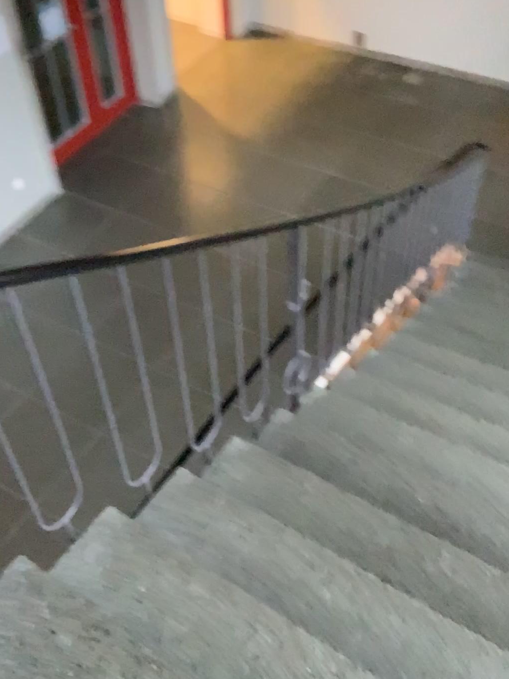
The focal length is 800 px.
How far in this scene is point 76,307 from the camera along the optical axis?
1729 millimetres

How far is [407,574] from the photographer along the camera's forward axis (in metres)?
2.37

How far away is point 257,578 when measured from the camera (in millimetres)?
2206

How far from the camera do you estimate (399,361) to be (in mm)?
3875

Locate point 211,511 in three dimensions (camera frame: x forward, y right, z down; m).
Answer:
(2.39, -0.13, 0.51)

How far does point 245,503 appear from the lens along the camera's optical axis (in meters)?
2.48

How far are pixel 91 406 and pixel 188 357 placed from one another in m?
0.39

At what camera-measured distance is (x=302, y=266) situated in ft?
9.03

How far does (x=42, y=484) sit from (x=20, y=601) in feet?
0.90

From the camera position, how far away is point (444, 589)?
2.33 meters

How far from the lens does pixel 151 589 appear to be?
202 cm

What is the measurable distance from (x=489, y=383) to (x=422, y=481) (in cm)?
120

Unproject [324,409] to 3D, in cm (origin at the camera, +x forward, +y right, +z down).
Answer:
(318, 28, 28)

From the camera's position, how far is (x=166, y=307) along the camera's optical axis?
80.0 inches

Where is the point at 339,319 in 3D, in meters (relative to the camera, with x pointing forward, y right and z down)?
(3.27, 0.34, -0.08)
